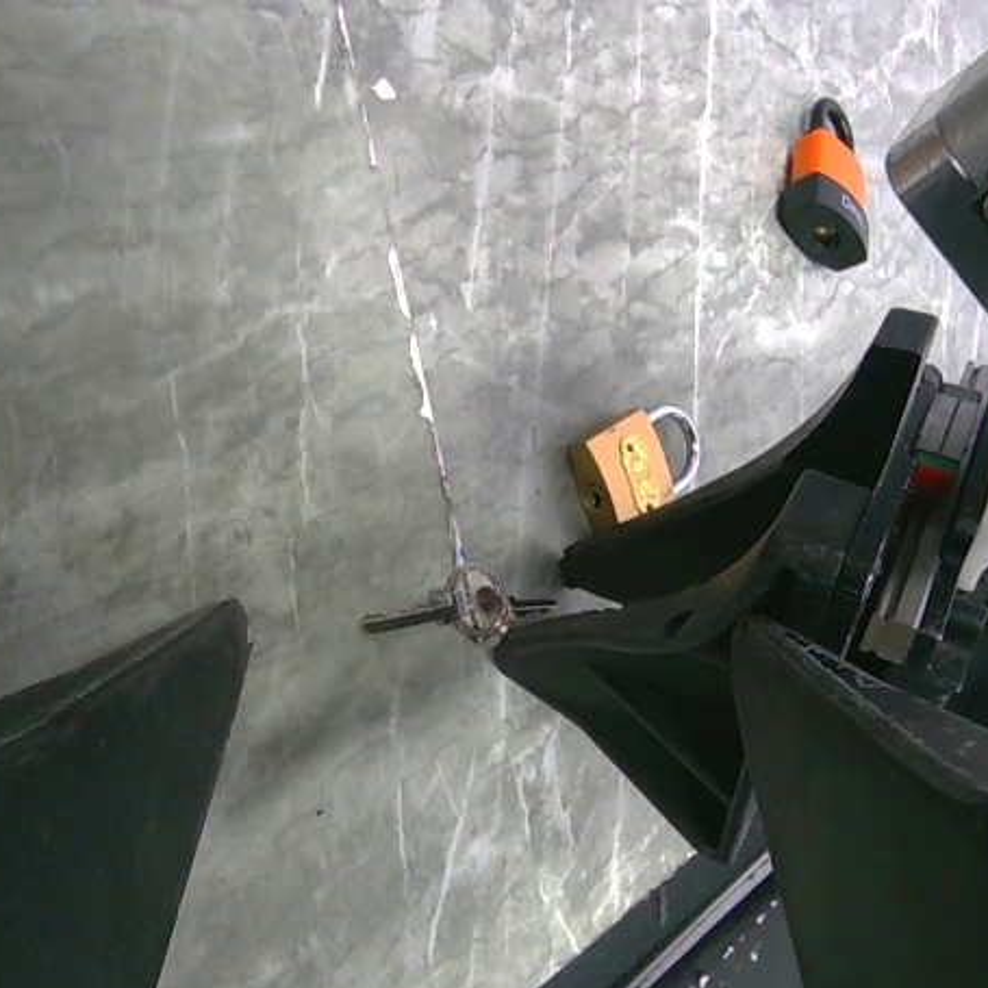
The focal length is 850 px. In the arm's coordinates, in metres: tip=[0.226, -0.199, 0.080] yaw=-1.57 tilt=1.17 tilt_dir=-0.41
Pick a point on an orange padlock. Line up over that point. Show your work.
Orange padlock: at (828, 200)
Where the gripper would land: (293, 626)
Offset right in the image ≈ 0.210 m
Offset up in the image ≈ 0.174 m
Image right, in the arm's axes = (cos(yaw), sin(yaw)) = (cos(-1.57), sin(-1.57)) = (0.001, -1.000)
Image up, in the arm's axes = (-sin(yaw), cos(yaw)) = (1.000, 0.001)
Move = offset right × image right + offset up × image up = 0.210 × (0.001, -1.000) + 0.174 × (1.000, 0.001) = (0.174, -0.210) m
New position = tip + move = (0.226, -0.199) + (0.174, -0.210) = (0.400, -0.409) m
Distance to move = √(0.174² + (-0.210)²) = 0.273 m
Already lined up (within 0.02 m)? 0.273 ≥ 0.02, so no
